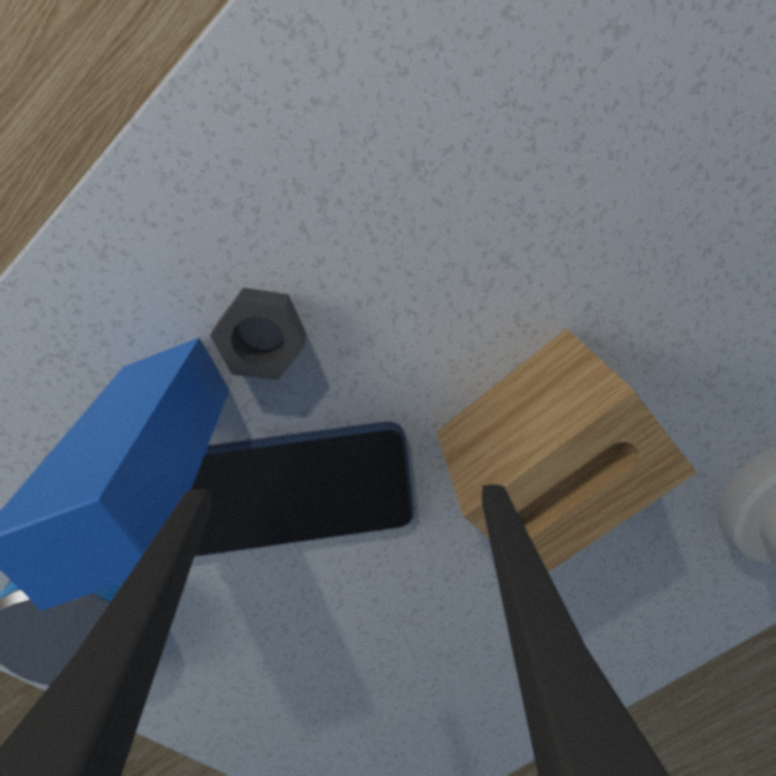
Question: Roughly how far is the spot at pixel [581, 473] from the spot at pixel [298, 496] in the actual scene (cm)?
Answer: 15.7 cm

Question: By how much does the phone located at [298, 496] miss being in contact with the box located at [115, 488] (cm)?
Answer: 2.1 cm

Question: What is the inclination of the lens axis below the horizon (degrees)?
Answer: 63 degrees

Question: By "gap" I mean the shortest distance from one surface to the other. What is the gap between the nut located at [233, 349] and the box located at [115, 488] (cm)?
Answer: 1.3 cm

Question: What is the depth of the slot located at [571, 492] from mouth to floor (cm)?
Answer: 1.3 cm

